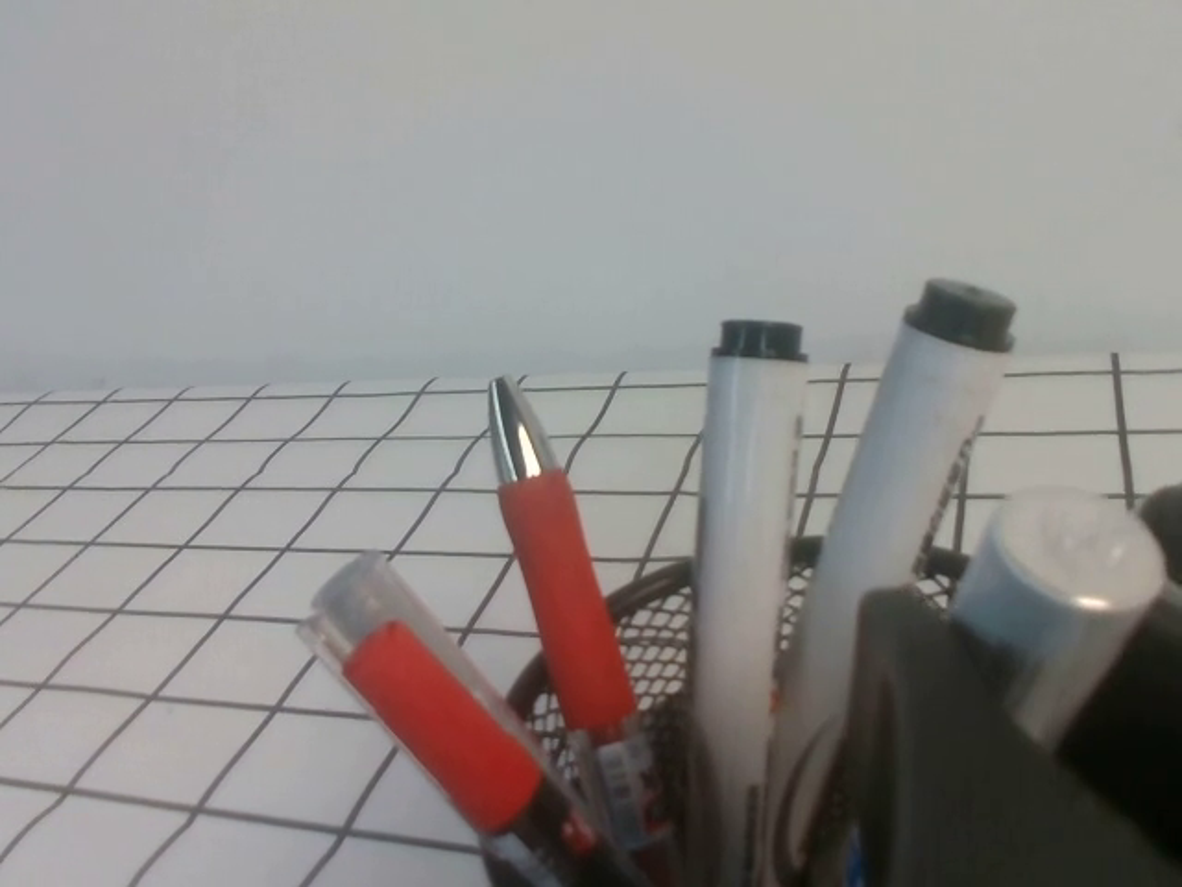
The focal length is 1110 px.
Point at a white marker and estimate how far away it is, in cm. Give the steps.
Position in the image: (758, 387)
Opposite edges: (694, 598), (780, 606)
Span in pixels = √((780 − 694)² + (606 − 598)²) = 86 px
Physical span ≈ 1.3 cm
Depth = focal length × physical span ÷ span in pixels = 1110 × 1.3 ÷ 86 = 16.8 cm
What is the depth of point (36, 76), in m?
0.50
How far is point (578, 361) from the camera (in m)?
0.50
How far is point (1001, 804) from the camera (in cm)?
7.4
